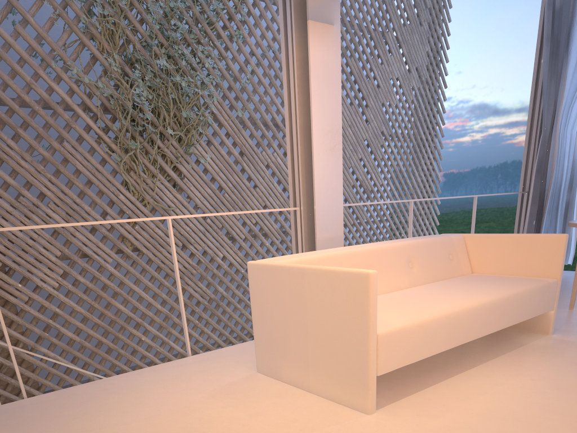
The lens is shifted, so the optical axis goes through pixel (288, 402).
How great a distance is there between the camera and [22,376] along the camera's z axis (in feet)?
8.95

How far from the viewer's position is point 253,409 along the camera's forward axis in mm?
1238

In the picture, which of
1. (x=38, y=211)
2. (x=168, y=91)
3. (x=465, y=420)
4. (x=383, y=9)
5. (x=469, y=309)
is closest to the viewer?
(x=465, y=420)

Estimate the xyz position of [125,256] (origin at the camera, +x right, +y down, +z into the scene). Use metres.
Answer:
(-1.04, -0.93, 2.96)

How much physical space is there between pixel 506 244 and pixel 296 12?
3.62 ft

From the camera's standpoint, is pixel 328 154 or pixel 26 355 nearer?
pixel 328 154

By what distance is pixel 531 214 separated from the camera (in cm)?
280

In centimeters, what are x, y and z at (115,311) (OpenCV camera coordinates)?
(-163, -86, 436)

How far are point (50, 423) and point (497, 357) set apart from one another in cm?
135

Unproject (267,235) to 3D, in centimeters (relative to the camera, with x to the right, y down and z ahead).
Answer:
(-16, -133, 368)

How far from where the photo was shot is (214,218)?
3.28 meters

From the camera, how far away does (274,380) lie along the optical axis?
1431 mm

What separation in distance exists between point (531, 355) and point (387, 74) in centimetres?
391

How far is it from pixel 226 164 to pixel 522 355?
8.51 feet

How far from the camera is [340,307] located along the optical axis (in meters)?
1.13

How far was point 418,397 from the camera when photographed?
1.24 meters

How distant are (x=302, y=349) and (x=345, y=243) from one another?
3343 millimetres

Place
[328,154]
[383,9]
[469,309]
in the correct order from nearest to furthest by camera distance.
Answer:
[469,309], [328,154], [383,9]

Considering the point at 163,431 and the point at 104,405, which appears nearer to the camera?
the point at 163,431

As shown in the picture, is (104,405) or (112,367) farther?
(112,367)

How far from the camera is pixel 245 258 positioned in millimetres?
3563

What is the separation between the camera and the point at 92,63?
8.44 ft

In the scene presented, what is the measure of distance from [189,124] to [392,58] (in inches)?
93.9
